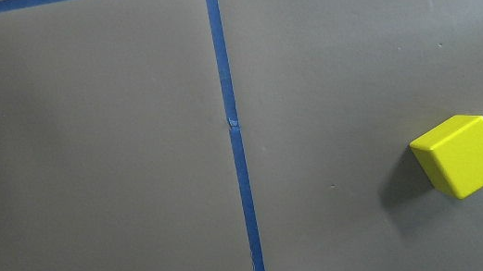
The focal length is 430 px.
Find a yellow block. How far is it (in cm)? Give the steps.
Position in the image: (461, 154)
Edges: (441, 123), (481, 187)
Apparent span = √((481 - 441)² + (187 - 123)²) = 75 px
Real span ≈ 6.1 cm
Depth = focal length · real span / apparent span = 430 · 6.1 / 75 = 35.0 cm
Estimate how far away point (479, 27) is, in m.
0.371
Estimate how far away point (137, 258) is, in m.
0.382
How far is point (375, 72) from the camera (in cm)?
37.3
